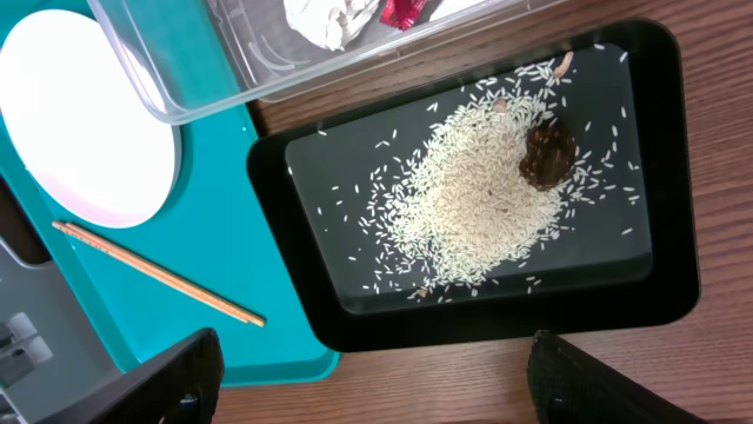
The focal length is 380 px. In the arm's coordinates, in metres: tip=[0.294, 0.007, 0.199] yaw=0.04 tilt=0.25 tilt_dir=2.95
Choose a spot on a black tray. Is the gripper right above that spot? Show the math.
Black tray: pixel (624, 284)
Going straight down, the gripper lands at: (443, 160)
Offset right in the image ≈ 0.138 m
Offset up in the image ≈ -0.083 m
Image right, in the arm's axes = (cos(yaw), sin(yaw)) = (cos(0.04), sin(0.04)) = (0.999, 0.040)
Image up, in the arm's axes = (-sin(yaw), cos(yaw)) = (-0.040, 0.999)
Move = offset right × image right + offset up × image up = 0.138 × (0.999, 0.040) + (-0.083) × (-0.040, 0.999) = (0.141, -0.077) m
Target = tip + move = (0.294, 0.007) + (0.141, -0.077) = (0.435, -0.070) m
Length of the move = √(0.141² + (-0.077)²) = 0.161 m
Lined up (within 0.02 m)? 0.161 ≥ 0.02, so no
